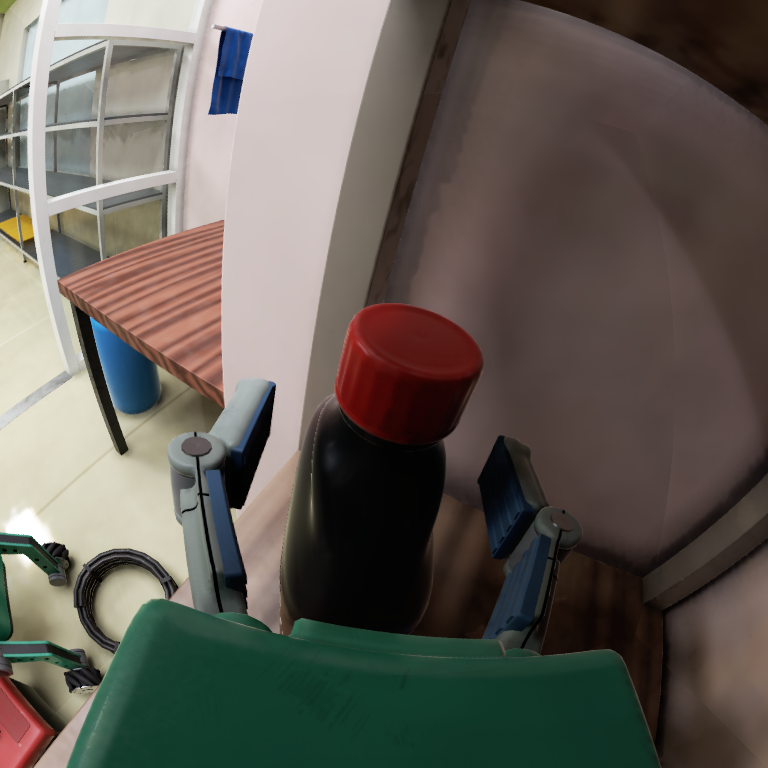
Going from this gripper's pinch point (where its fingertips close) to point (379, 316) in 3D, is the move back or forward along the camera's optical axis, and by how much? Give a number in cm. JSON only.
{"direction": "back", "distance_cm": 2.2}

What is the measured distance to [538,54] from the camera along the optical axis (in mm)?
151

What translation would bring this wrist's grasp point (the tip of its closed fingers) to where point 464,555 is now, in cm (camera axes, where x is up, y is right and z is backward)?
(-12.8, 7.1, -17.1)

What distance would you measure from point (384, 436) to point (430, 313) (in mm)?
41

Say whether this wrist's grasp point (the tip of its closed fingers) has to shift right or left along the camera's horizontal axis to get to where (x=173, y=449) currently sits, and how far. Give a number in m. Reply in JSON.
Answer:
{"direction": "left", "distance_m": 0.050}

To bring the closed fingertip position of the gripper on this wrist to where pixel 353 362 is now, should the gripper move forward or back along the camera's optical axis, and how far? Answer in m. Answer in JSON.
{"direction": "back", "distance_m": 0.032}

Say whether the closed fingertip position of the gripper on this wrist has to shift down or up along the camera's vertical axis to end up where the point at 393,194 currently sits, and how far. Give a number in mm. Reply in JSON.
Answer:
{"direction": "up", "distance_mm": 129}

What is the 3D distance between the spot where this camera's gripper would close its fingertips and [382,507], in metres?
0.02

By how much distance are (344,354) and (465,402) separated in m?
0.04

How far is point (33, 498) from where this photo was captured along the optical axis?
848 millimetres

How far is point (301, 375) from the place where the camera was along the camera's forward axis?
371mm

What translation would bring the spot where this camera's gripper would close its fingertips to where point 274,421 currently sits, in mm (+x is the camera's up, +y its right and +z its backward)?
(-23, -131, -304)

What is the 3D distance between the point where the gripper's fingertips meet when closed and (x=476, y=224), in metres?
0.18

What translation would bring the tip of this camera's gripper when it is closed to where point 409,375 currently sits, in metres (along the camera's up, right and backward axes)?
(0.024, 0.006, 0.040)

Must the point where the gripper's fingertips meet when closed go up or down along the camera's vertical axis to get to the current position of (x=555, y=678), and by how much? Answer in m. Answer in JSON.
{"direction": "down", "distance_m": 0.017}

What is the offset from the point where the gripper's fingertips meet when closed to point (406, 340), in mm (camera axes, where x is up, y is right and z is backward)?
(33, 6, 29)

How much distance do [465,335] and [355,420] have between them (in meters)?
0.04

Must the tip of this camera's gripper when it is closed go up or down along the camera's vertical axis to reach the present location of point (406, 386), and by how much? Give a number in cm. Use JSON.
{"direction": "up", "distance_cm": 2.2}

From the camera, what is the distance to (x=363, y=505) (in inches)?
4.13

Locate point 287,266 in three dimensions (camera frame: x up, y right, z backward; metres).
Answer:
(0.104, -0.085, -0.309)
